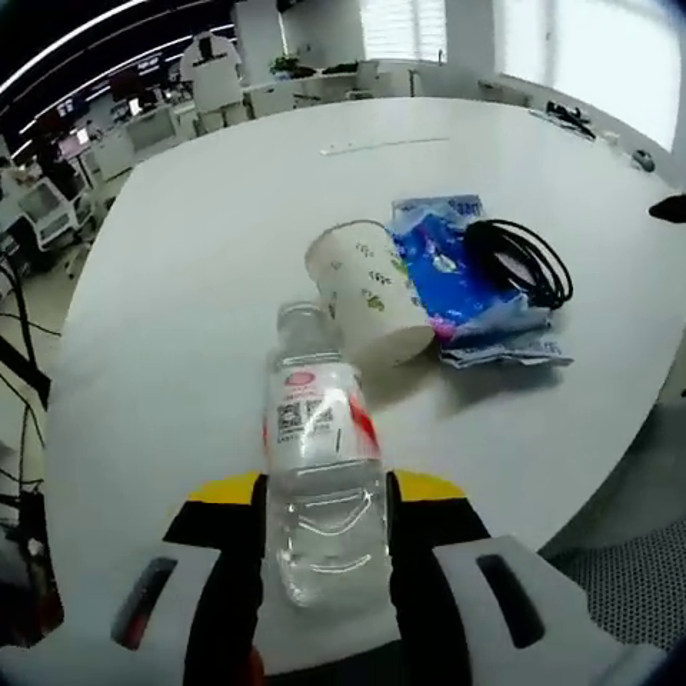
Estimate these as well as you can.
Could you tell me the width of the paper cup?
52 mm.
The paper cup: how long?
96 mm.
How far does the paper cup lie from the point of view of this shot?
175 mm.
